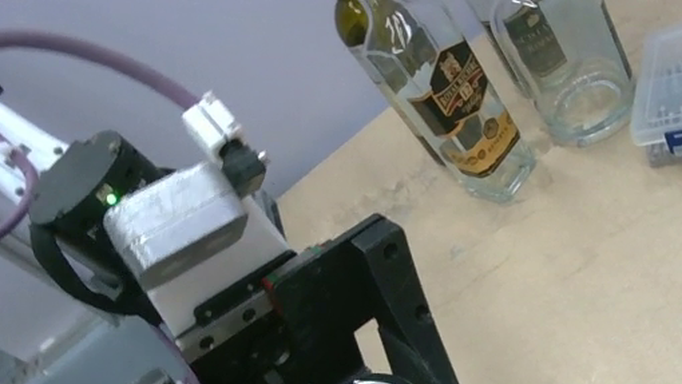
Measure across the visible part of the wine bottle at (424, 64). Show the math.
Physical size ~ 7.5 cm
Edges: (389, 87), (464, 38)
Size in pixels = sqrt((464 - 389)**2 + (87 - 38)**2) = 90 px
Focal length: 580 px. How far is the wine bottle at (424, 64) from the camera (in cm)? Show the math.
Depth = focal length * physical size / size in pixels = 580 * 7.5 / 90 = 48.3 cm
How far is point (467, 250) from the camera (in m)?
0.56
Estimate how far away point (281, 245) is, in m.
0.25
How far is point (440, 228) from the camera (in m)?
0.61
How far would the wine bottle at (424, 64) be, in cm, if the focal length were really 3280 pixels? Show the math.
Depth = focal length * physical size / size in pixels = 3280 * 7.5 / 90 = 273.3 cm
